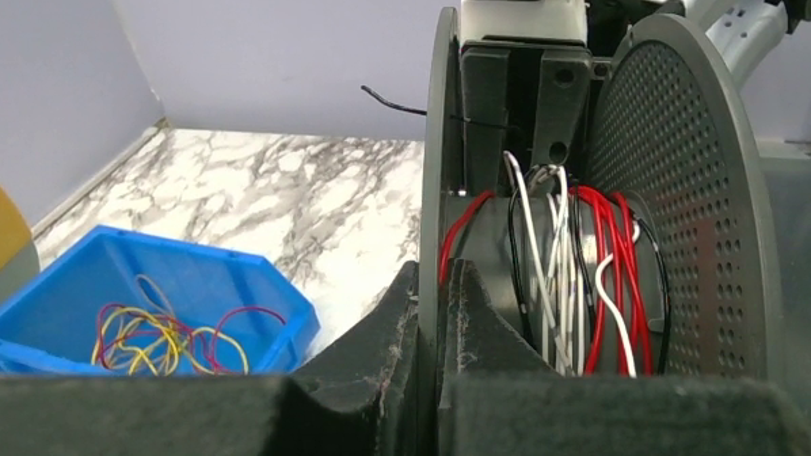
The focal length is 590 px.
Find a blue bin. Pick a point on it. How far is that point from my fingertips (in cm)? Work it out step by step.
Where the fingertips would meet: at (440, 274), depth ~ 14.9 cm
Blue bin: at (206, 287), depth ~ 57.3 cm
Forward = object depth - fingertip depth = 57.3 - 14.9 = 42.4 cm
Right of the fingertips ~ -25.0 cm
Down from the fingertips ~ 6.7 cm
Straight-line distance = sqrt(forward**2 + right**2 + down**2) = sqrt(42.4**2 + (-25.0)**2 + 6.7**2) = 49.7 cm
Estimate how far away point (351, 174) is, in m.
0.83
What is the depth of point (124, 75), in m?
0.93
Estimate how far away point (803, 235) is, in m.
0.66
